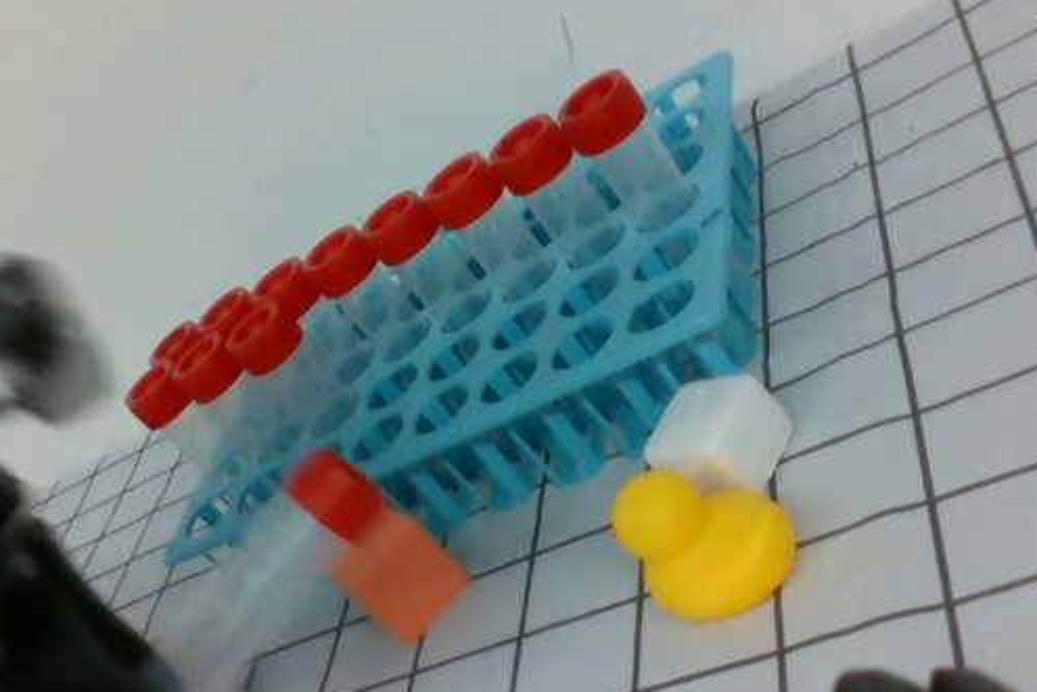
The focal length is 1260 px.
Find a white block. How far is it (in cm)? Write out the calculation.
Pixel: (713, 431)
Edges: (669, 406), (778, 460)
Size in pixels = √((778 − 669)² + (460 − 406)²) = 122 px
Actual size ≈ 3.7 cm
Distance = focal length × actual size / size in pixels = 1260 × 3.7 / 122 = 38.2 cm
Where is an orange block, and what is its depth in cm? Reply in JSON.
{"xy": [396, 575], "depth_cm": 44.6}
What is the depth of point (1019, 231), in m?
0.41
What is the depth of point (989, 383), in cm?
37.4
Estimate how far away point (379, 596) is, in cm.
44.7
